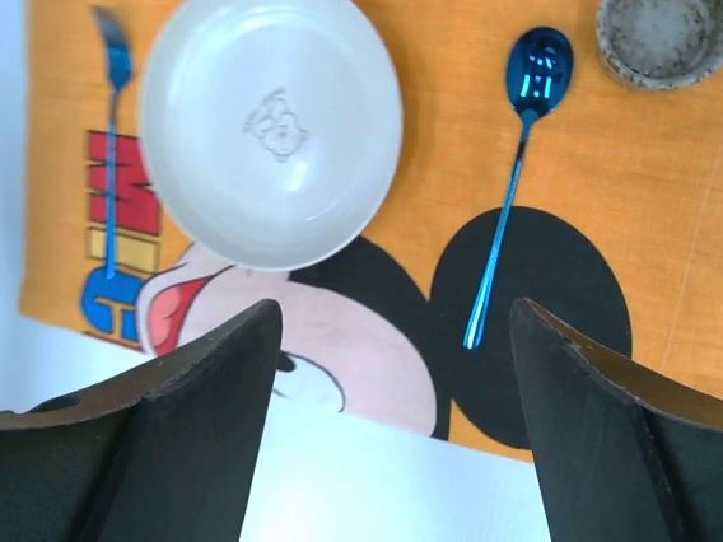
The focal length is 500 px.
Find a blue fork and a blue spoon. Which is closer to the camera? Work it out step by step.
Blue fork: pixel (120, 61), depth: about 38.3 cm
Blue spoon: pixel (541, 57), depth: about 28.2 cm
Compare the depths: 28.2 < 38.3
Answer: blue spoon
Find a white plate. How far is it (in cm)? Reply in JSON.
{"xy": [270, 112], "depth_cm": 35.4}
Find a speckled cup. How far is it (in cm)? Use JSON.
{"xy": [675, 10], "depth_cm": 28.2}
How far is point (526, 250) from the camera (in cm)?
32.6
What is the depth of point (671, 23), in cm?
28.4
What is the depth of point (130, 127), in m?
0.39
